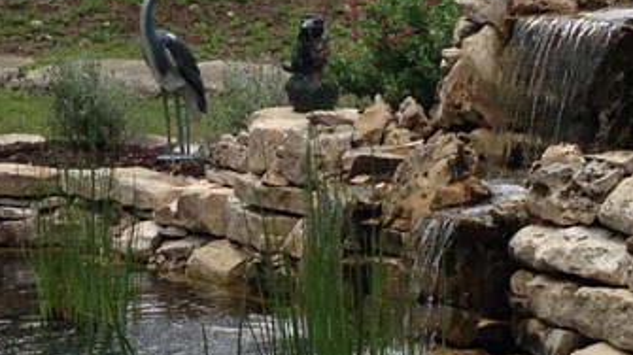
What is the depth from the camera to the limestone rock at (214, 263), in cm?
946.1
